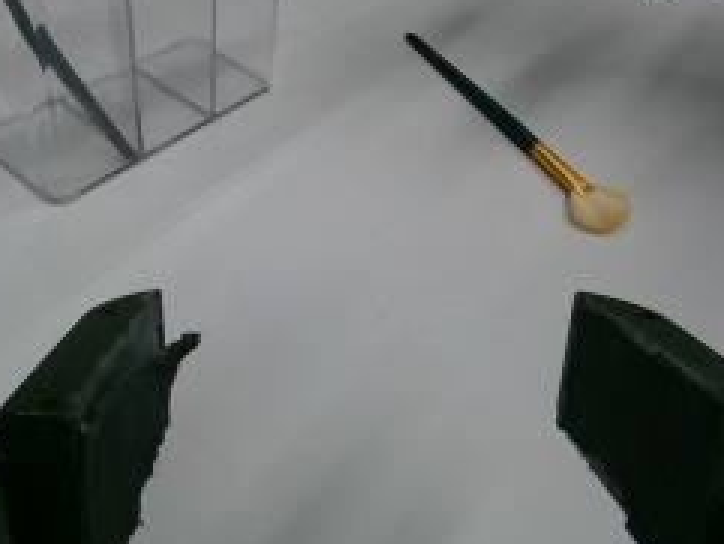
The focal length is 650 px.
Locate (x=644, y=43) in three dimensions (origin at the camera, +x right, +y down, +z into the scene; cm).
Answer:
(17.1, -13.9, 41.5)

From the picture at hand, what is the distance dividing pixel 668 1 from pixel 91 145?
15.80 inches

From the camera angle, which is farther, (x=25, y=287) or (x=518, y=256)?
(x=518, y=256)

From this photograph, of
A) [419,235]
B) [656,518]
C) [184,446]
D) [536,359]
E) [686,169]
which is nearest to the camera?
[656,518]

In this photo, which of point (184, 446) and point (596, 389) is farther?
point (184, 446)

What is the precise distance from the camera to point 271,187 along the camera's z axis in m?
0.273

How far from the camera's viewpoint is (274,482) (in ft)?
0.626

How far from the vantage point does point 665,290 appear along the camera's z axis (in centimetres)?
27.6

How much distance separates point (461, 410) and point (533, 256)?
0.084 m

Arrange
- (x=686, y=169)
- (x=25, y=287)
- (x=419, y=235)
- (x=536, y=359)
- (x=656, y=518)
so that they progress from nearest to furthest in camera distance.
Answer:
(x=656, y=518) < (x=25, y=287) < (x=536, y=359) < (x=419, y=235) < (x=686, y=169)

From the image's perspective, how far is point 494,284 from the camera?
10.24 inches

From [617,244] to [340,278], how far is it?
12.5 cm

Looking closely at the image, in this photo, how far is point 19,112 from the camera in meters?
0.218

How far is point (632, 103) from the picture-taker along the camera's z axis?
367 millimetres

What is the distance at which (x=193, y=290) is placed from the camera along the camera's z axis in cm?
23.2

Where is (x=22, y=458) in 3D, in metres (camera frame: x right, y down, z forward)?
(-0.035, 0.019, 0.064)

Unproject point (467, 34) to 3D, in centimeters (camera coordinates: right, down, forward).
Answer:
(6.0, -13.7, 38.7)

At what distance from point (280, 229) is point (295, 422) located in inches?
3.33

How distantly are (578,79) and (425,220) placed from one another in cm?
15.8

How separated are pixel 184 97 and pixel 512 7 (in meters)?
0.241

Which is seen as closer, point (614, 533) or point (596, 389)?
point (596, 389)

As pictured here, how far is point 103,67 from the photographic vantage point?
226mm

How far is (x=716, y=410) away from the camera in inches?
2.84
